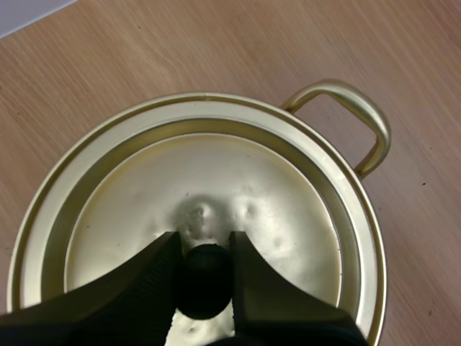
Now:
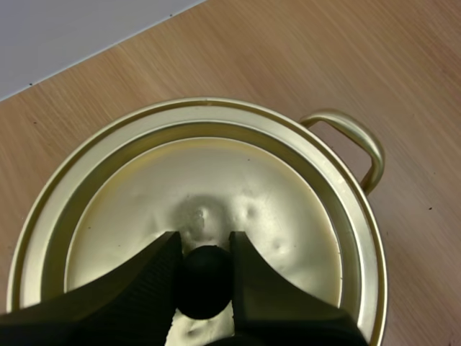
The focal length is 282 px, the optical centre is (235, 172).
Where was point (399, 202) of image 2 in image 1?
[394, 177]
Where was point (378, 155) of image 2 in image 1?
[385, 133]
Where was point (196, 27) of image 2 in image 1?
out of view
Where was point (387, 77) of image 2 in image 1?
[390, 43]
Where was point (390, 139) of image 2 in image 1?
[389, 112]
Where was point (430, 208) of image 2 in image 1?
[423, 184]
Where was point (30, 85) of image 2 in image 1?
out of view
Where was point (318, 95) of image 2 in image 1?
[317, 62]
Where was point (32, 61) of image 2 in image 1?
out of view
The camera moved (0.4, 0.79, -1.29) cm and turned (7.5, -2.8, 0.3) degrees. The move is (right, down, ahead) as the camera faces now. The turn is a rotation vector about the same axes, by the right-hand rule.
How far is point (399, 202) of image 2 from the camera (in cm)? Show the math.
Match in image 1: (394, 177)
Lens distortion: small
Corrected for the turn = (394, 177) rotated by (-7.5, 2.8, -0.3) degrees = (415, 214)
Disparity in x = 415 − 399 = 16 px
Pixels from centre = 415 − 235 = 180 px
Depth = (focal length × move right − pixels from centre × move ahead) / disparity = (282 × 0.4 − 180 × (-1.29)) / 16 = (112.8 − (-232.2)) / 16 = 345 / 16 = 21.6 cm
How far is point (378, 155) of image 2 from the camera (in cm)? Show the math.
Match in image 1: (385, 133)
Lens distortion: small
Corrected for the turn = (385, 133) rotated by (-7.5, 2.8, -0.3) degrees = (401, 169)
Disparity in x = 401 − 378 = 23 px
Pixels from centre = 401 − 235 = 166 px
Depth = (focal length × move right − pixels from centre × move ahead) / disparity = (282 × 0.4 − 166 × (-1.29)) / 23 = (112.8 − (-214.14)) / 23 = 326.94 / 23 = 14.2 cm
